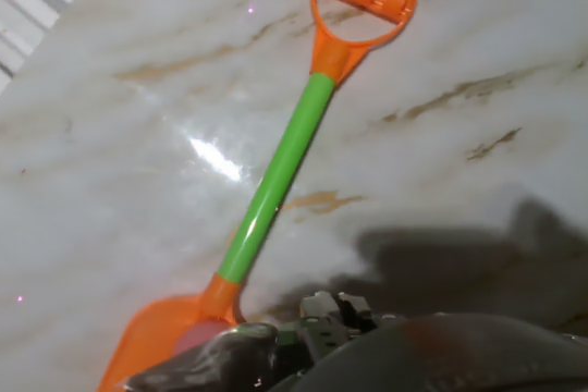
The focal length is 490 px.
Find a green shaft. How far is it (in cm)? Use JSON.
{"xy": [277, 180], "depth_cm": 36.3}
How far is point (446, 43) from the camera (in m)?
0.37
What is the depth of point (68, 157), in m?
0.39
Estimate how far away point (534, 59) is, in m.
0.37
